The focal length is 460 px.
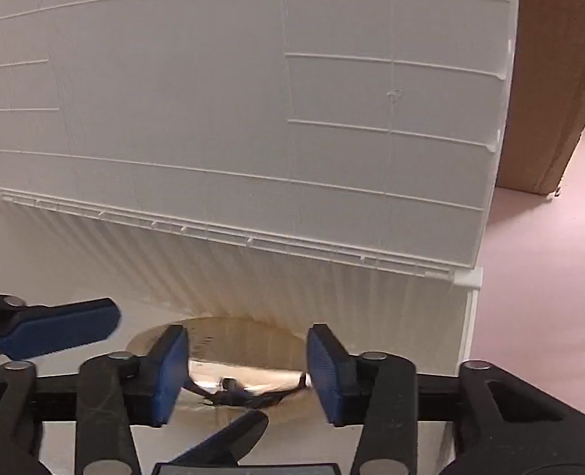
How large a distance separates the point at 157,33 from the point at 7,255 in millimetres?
141

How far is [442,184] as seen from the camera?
5.11 inches

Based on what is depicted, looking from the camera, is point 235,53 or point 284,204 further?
point 284,204

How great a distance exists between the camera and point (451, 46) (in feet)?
0.354

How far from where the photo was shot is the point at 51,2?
0.129 m

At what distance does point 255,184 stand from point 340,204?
2.8 centimetres

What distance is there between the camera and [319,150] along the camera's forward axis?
0.137 meters

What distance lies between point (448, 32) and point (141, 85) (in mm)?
94

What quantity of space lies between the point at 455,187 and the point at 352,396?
2.66 inches

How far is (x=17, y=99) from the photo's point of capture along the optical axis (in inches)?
6.21

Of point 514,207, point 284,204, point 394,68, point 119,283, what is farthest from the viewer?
point 514,207

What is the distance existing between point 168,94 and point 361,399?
10.6 cm

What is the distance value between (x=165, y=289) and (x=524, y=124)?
19.4cm

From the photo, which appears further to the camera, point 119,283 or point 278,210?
point 119,283

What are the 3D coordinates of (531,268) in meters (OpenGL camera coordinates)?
(0.132, -0.018, -0.236)

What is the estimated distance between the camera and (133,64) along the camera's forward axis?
0.449ft

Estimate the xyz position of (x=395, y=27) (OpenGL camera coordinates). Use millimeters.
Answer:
(27, 53, -110)

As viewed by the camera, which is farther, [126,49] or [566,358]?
[566,358]

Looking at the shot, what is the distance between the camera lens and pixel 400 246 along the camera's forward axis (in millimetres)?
145

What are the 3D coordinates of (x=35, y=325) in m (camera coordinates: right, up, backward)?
(-0.089, -0.032, -0.145)

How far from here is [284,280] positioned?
17.1cm

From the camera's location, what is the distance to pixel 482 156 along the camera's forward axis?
121mm

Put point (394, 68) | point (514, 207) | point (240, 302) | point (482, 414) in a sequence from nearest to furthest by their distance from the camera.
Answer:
point (482, 414) → point (394, 68) → point (240, 302) → point (514, 207)
